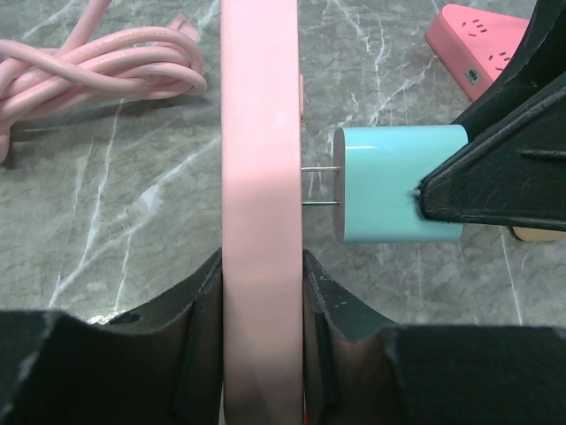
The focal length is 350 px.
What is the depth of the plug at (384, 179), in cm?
12.2
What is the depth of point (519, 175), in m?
0.11
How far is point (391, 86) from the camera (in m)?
0.30
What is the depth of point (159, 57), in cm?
18.5
